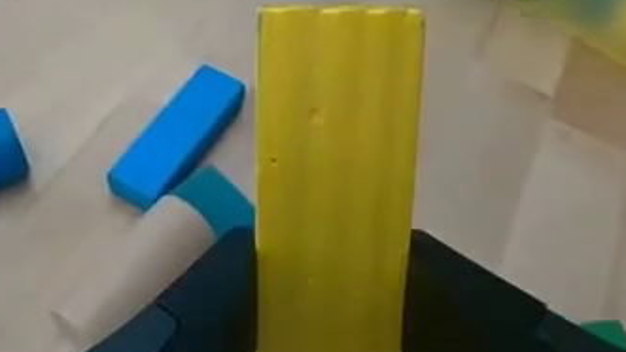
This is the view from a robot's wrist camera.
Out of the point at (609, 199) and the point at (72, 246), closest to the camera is the point at (72, 246).
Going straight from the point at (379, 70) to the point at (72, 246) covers 18.9 cm.
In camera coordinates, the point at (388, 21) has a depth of 9.3 cm.
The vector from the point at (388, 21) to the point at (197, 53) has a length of 23.4 cm.
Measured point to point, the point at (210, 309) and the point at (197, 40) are 26.4 cm apart.
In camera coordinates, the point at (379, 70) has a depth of 9.4 cm.
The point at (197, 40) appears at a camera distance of 31.7 cm.
